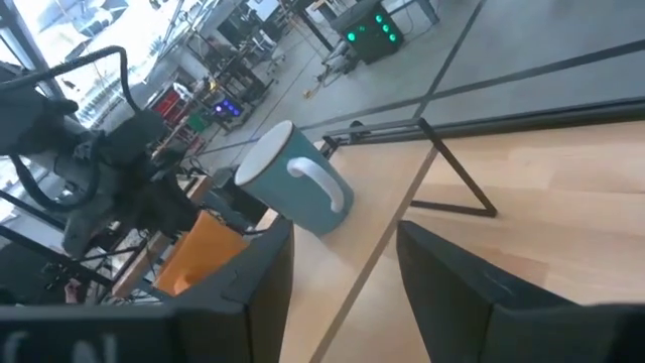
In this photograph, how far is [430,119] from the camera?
2.167m

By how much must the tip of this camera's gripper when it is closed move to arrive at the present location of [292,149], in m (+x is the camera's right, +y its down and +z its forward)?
(-0.042, -0.052, 0.228)

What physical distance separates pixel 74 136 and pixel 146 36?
459.4cm

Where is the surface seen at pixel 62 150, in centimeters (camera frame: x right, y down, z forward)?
(-25.1, -3.0, 31.1)

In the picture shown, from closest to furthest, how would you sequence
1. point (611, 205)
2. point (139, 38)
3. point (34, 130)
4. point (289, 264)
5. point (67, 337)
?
point (67, 337) → point (289, 264) → point (34, 130) → point (611, 205) → point (139, 38)

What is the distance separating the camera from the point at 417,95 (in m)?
2.438

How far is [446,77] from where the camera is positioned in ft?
7.651

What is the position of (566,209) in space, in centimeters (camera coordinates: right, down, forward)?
(27.3, 3.0, 36.2)

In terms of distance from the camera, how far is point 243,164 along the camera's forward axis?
39.0 cm

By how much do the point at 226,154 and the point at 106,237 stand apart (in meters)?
4.265

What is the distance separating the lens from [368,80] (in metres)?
3.324

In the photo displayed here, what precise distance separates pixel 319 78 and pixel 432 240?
4.444 metres

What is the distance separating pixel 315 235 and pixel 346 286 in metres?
0.106

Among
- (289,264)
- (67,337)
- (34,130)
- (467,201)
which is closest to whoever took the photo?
(67,337)

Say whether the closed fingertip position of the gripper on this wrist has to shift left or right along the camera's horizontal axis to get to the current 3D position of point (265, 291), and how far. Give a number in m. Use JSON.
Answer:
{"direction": "left", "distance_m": 0.023}

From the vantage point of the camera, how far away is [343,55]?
379.0 cm

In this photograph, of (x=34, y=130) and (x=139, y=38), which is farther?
(x=139, y=38)

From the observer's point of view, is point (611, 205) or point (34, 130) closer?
point (34, 130)

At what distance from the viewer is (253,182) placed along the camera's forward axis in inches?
13.44

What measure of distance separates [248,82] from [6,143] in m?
4.663

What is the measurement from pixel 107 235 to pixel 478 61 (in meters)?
2.415

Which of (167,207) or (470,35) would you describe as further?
(470,35)

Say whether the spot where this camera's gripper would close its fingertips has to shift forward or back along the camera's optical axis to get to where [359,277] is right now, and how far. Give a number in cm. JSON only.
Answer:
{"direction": "forward", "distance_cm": 20.7}

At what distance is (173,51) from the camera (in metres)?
4.216

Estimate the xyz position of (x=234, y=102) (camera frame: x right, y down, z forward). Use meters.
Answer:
(-1.273, -1.138, 4.651)

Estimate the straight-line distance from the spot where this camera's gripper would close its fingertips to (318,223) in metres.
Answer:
0.280

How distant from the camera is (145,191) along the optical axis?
1.113ft
